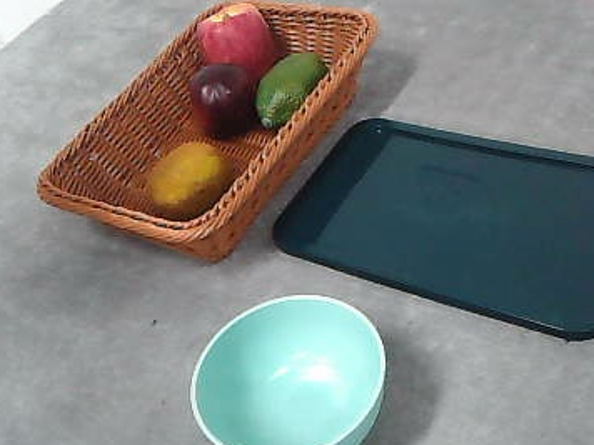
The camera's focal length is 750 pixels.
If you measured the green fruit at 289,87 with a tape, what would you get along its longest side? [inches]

3.0 in end to end.

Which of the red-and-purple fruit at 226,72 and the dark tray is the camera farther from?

The red-and-purple fruit sits farther back.

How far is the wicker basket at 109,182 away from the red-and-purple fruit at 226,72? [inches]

5.6 in or so.

